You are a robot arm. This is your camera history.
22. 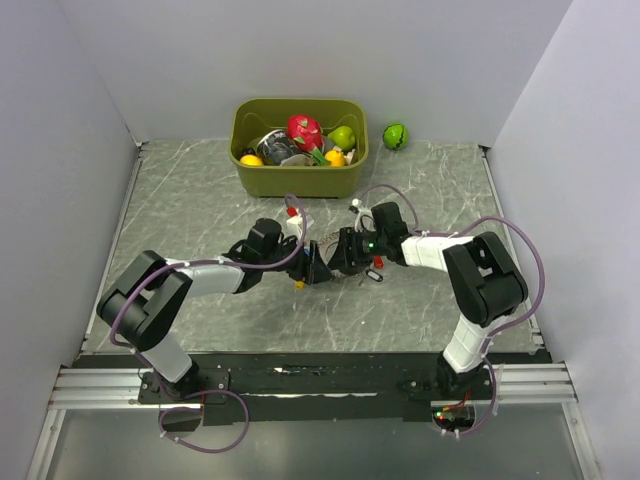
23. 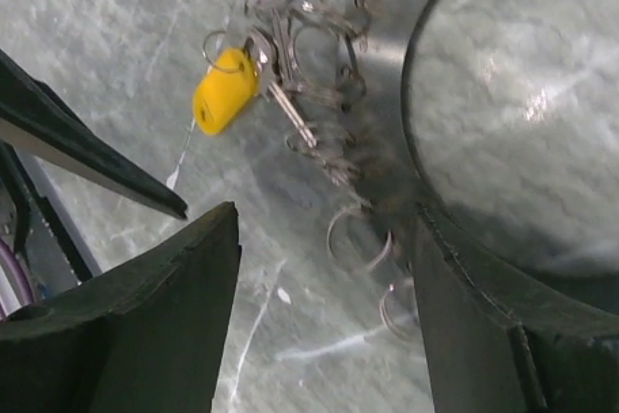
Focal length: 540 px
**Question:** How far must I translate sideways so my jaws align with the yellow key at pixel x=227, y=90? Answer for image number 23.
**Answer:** Left: 4.1 cm

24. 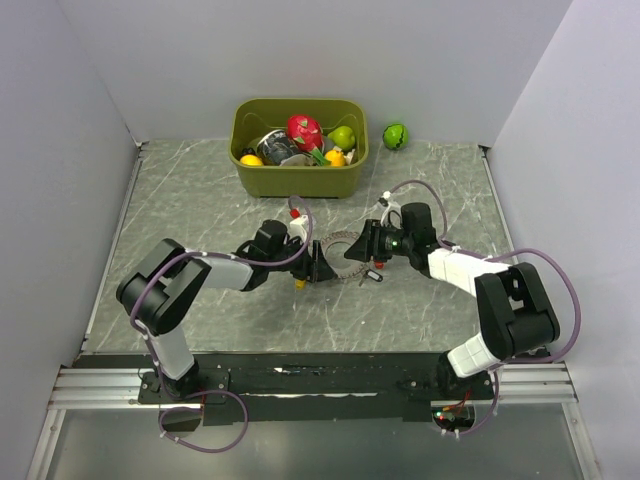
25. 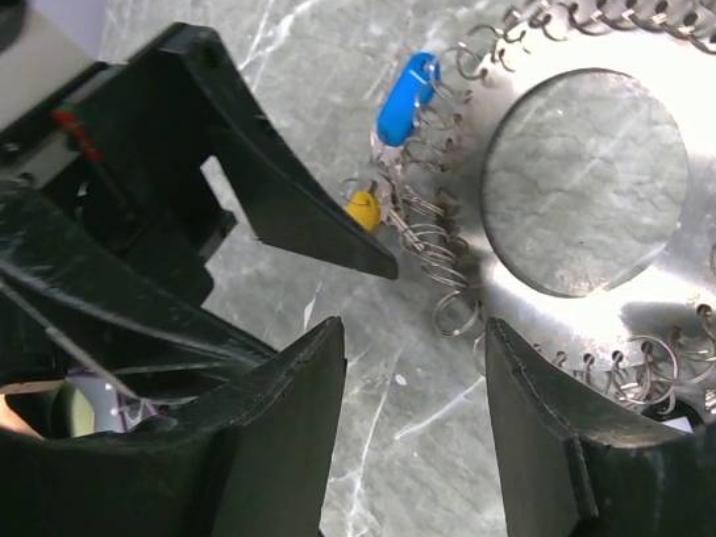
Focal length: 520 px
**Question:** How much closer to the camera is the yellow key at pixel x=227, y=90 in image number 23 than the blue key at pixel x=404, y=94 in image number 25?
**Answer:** 3.9 cm

